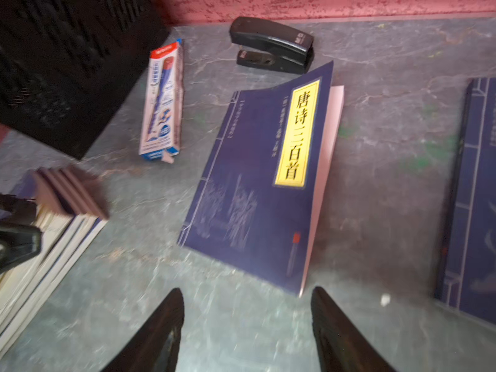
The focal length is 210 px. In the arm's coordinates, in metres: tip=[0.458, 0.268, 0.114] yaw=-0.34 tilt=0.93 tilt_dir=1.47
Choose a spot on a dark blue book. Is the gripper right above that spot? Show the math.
Dark blue book: at (492, 282)
Where the gripper would land: (280, 294)
Offset right in the picture: about 0.143 m
Offset up in the picture: about 0.010 m
Picture right, in the arm's axes = (cos(yaw), sin(yaw)) = (cos(-0.34), sin(-0.34)) = (0.943, -0.333)
Picture up, in the arm's axes = (-sin(yaw), cos(yaw)) = (0.333, 0.943)
Move = offset right * picture right + offset up * picture up = 0.143 * (0.943, -0.333) + 0.010 * (0.333, 0.943) = (0.138, -0.038) m
Target = tip + move = (0.458, 0.268) + (0.138, -0.038) = (0.596, 0.230) m
Distance to move = sqrt(0.138^2 + (-0.038)^2) = 0.143 m
Lined up (within 0.02 m)? 0.143 >= 0.02, so no
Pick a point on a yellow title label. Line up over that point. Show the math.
Yellow title label: at (292, 171)
Where the gripper would land: (280, 294)
Offset right in the picture: about 0.021 m
Offset up in the picture: about 0.096 m
Picture right, in the arm's axes = (cos(yaw), sin(yaw)) = (cos(-0.34), sin(-0.34)) = (0.943, -0.333)
Picture up, in the arm's axes = (-sin(yaw), cos(yaw)) = (0.333, 0.943)
Move = offset right * picture right + offset up * picture up = 0.021 * (0.943, -0.333) + 0.096 * (0.333, 0.943) = (0.052, 0.084) m
Target = tip + move = (0.458, 0.268) + (0.052, 0.084) = (0.510, 0.352) m
Distance to move = sqrt(0.052^2 + 0.084^2) = 0.099 m
Lined up already (within 0.02 m)? 0.099 >= 0.02, so no
